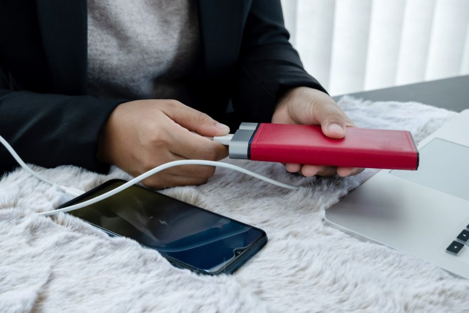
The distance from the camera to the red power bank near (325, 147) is 18.1in.
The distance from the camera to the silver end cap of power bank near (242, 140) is 18.8in.
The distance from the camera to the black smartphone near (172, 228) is 17.4in.
